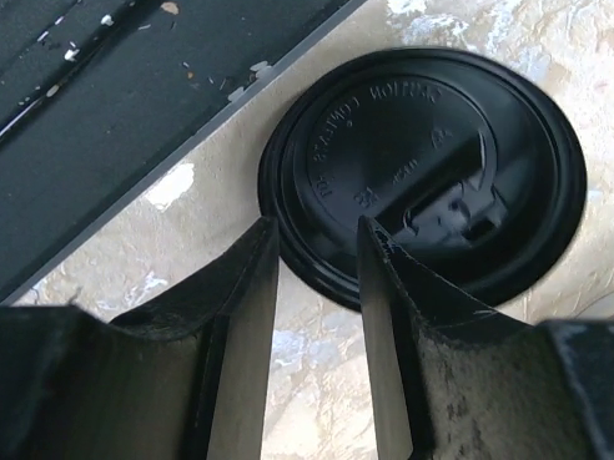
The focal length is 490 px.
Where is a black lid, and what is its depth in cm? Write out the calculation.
Pixel: (434, 142)
Opposite edges: (258, 182), (584, 173)
Apparent span = sqrt((584 - 258)^2 + (182 - 173)^2) = 326 px
True span ≈ 10.2 cm
Distance = focal length * true span / apparent span = 490 * 10.2 / 326 = 15.3 cm
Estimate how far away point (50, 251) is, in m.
0.17
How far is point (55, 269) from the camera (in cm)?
16.2
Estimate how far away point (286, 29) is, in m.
0.16
